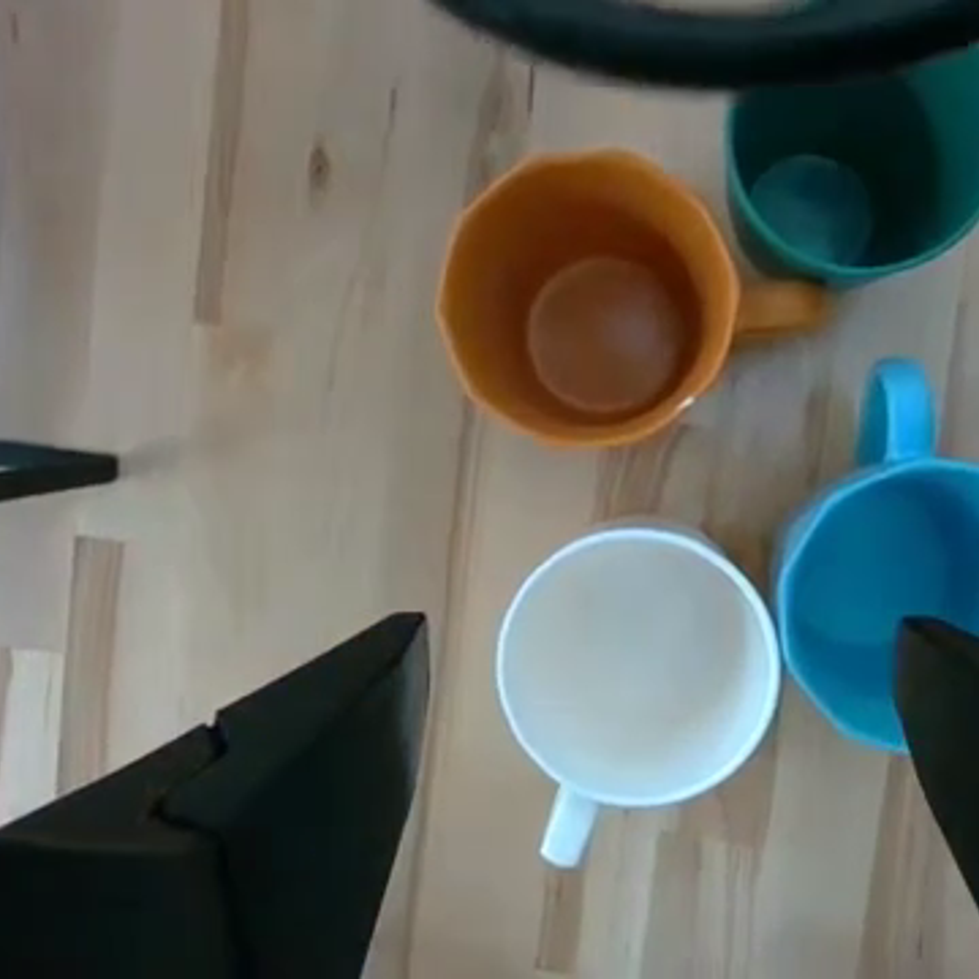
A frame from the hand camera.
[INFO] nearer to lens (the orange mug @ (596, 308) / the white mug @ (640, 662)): the white mug
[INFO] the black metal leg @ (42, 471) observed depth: 324 mm
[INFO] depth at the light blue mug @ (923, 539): 342 mm
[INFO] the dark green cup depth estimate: 324 mm
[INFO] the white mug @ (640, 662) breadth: 86 mm
